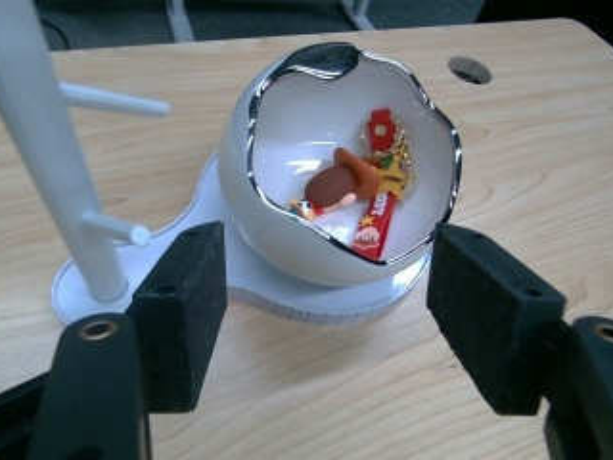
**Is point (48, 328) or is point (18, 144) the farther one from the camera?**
Point (48, 328).

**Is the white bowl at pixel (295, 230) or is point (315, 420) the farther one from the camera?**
Point (315, 420).

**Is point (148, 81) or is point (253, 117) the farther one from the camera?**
Point (148, 81).

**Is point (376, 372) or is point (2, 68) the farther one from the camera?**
Point (376, 372).

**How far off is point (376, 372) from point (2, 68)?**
22.3 cm.

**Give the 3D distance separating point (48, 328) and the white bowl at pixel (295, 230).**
15.1 cm.

